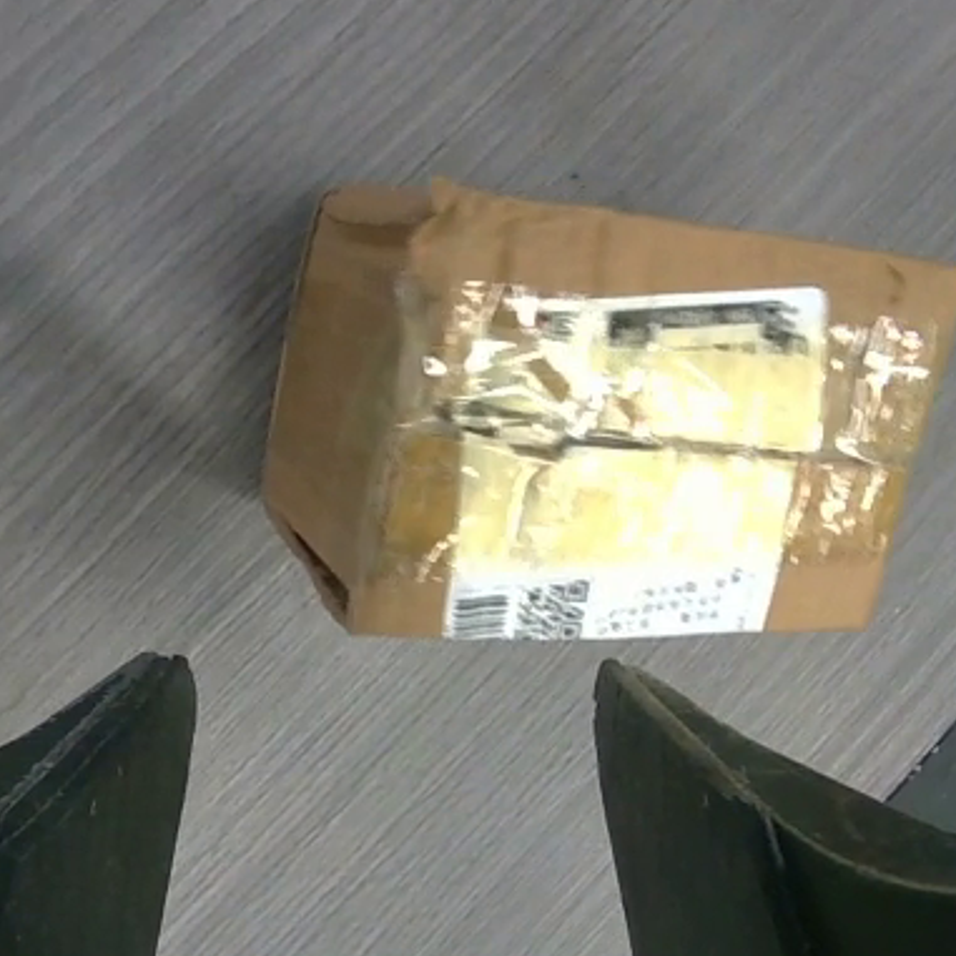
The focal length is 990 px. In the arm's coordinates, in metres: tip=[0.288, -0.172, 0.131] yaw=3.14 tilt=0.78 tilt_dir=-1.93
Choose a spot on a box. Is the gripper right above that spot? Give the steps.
Box: pixel (565, 420)
Spot straight below the gripper: (341, 636)
Gap right in the picture ≈ 0.037 m
Gap up in the picture ≈ 0.038 m
Picture right, in the arm's axes = (cos(yaw), sin(yaw)) = (cos(3.14), sin(3.14)) = (-1.000, 0.002)
Picture up, in the arm's axes = (-sin(yaw), cos(yaw)) = (-0.002, -1.000)
Move = gap right × picture right + gap up × picture up = 0.037 × (-1.000, 0.002) + 0.038 × (-0.002, -1.000) = (-0.037, -0.038) m
New position = tip + move = (0.288, -0.172) + (-0.037, -0.038) = (0.251, -0.210) m
Length of the move = √((-0.037)² + (-0.038)²) = 0.053 m
Lined up (within 0.02 m)? 0.053 ≥ 0.02, so no
